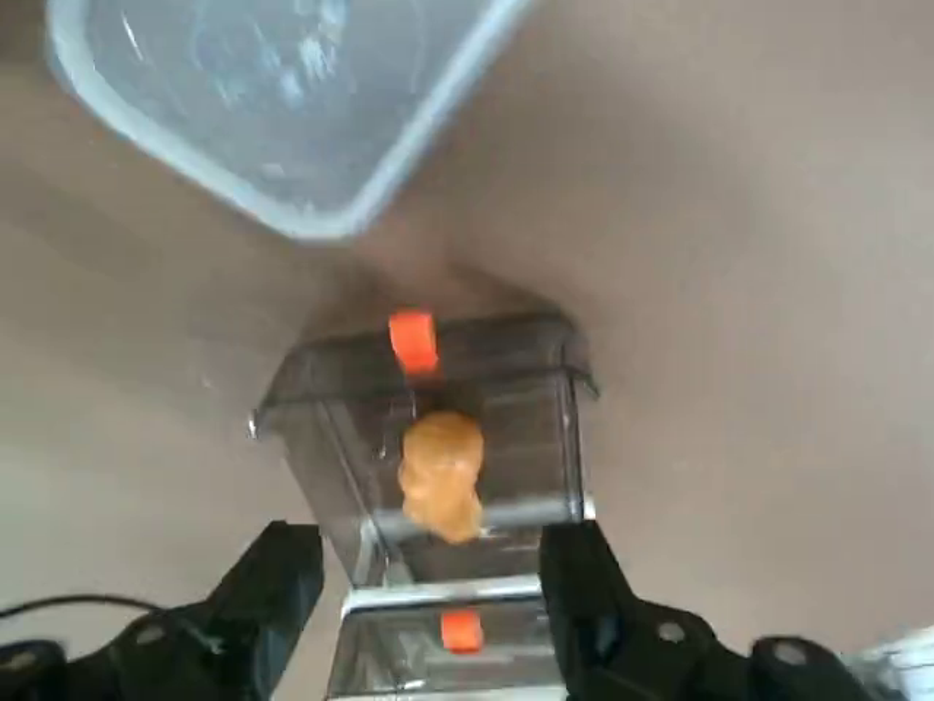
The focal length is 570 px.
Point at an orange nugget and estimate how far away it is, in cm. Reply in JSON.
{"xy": [441, 469], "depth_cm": 23.7}
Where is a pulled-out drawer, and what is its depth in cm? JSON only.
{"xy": [523, 438], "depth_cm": 27.7}
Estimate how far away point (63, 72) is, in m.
0.183
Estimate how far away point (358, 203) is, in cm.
20.5
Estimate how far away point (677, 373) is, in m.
0.250
